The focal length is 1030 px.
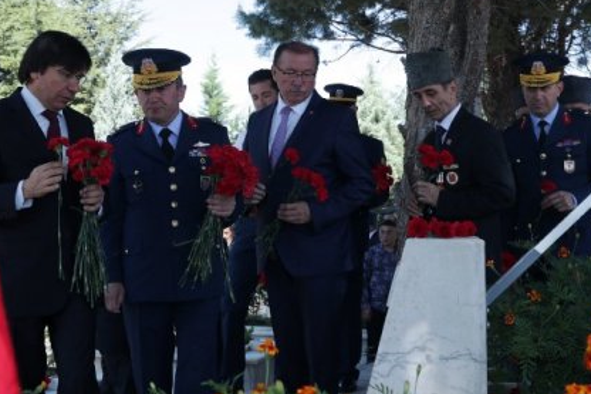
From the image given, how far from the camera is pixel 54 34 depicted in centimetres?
424

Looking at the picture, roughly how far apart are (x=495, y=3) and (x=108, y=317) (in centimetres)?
863

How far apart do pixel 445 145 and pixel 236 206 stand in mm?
1259

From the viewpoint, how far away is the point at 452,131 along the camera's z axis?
5514 millimetres

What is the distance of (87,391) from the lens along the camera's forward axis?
14.3ft

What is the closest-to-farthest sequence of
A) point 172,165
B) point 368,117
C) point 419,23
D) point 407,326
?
point 407,326 → point 172,165 → point 419,23 → point 368,117

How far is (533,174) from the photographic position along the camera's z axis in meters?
6.82

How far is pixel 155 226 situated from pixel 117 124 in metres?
18.5

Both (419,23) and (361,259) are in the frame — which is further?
(419,23)

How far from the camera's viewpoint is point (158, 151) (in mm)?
5040

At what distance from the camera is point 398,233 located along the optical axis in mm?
8891

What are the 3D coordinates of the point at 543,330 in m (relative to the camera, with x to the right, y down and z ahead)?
(1.20, 0.65, 5.12)

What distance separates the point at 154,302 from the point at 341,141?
4.22 ft

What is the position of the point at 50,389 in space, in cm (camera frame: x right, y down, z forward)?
(-154, 121, 651)

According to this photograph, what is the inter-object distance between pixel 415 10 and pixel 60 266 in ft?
18.3

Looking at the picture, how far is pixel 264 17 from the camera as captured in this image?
15.8 metres

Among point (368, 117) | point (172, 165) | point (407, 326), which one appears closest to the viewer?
point (407, 326)

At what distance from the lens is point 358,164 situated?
5.45m

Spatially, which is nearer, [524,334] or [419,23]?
[524,334]

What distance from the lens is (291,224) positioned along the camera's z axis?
537 cm

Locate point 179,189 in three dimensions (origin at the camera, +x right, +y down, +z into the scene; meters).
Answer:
(-0.56, -0.03, 5.00)

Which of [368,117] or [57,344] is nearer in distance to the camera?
[57,344]

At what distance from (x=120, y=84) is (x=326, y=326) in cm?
2014
